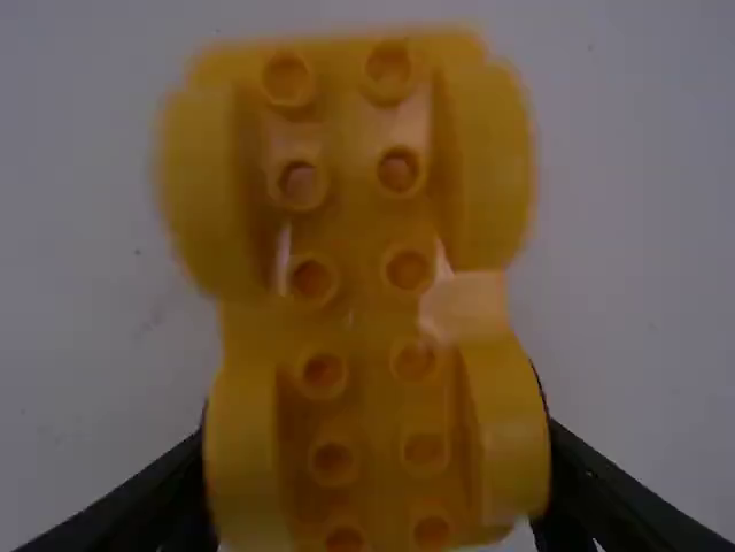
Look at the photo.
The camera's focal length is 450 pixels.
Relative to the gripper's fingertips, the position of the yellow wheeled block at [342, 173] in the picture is higher.
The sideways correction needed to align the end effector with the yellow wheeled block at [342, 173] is 6mm left.
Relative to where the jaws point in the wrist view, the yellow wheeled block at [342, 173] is 57mm up.
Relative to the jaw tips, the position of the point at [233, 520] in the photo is lower.
